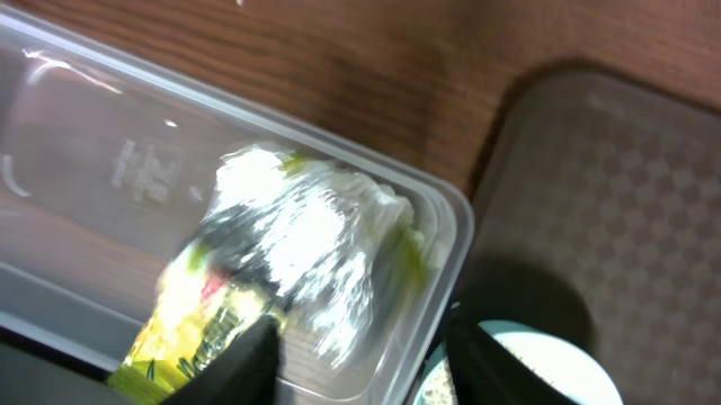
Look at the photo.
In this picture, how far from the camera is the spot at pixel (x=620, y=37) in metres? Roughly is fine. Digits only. 0.23
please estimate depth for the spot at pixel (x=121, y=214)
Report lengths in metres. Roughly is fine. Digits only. 0.26
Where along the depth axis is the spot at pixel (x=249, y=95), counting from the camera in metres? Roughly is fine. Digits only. 0.25
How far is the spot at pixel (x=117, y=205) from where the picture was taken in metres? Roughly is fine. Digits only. 0.26
